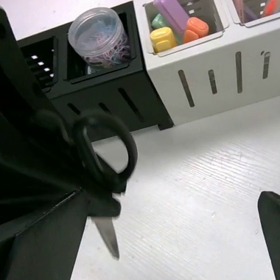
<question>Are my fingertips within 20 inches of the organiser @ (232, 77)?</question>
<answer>Yes</answer>
